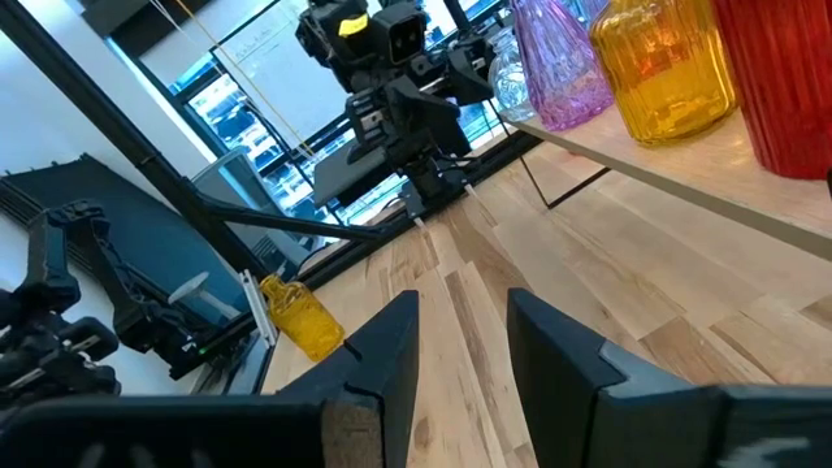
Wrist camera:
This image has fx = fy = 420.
Q1. To close the horizontal gap between the tall pink-purple vase at pixel (570, 95) and the gripper by moving only the tall pink-purple vase at pixel (570, 95), should it be shifted right or left?
A1. left

Q2. Dragging both straight at the camera, does the tall pink-purple vase at pixel (570, 95) reach it after the red vase at pixel (775, 31)?
A2. yes

